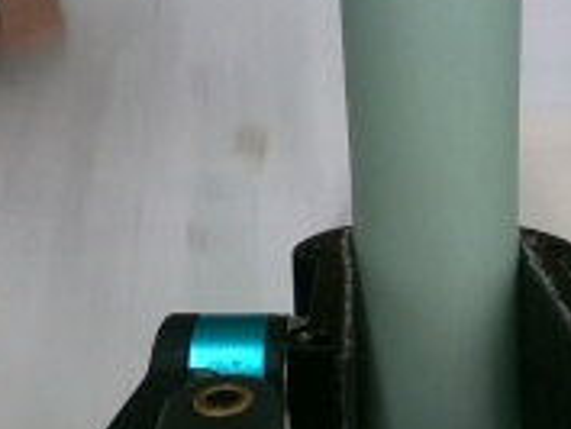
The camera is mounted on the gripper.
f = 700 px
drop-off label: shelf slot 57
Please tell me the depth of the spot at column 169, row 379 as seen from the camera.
77 millimeters

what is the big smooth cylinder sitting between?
it's between the black parts of the gripper.

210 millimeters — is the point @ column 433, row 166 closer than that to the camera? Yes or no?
yes

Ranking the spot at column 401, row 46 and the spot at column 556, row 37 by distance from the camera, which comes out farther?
the spot at column 556, row 37

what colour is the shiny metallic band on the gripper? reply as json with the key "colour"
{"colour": "blue"}

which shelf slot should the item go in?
slot 57

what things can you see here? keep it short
a pale green cylinder, black gripper parts, a shiny blue piece, a brass-coloured ring and a whitish surface

